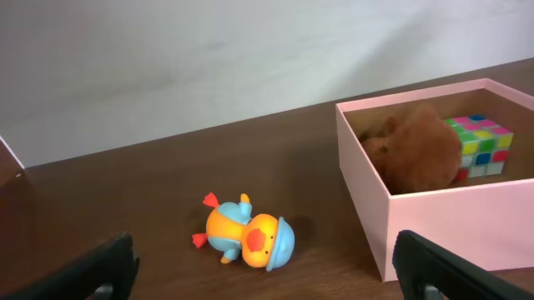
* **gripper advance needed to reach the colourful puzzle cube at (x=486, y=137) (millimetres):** 208
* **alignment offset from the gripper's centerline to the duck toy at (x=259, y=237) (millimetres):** 8 left, 117 down
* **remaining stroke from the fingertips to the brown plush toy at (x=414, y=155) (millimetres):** 183
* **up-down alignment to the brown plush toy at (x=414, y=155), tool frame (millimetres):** 57 down
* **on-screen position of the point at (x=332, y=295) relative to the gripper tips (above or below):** below
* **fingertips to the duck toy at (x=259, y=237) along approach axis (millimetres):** 126
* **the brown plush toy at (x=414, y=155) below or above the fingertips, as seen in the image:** above
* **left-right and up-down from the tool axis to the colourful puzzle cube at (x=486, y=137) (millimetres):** 248 right, 48 down
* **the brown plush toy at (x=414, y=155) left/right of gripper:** right
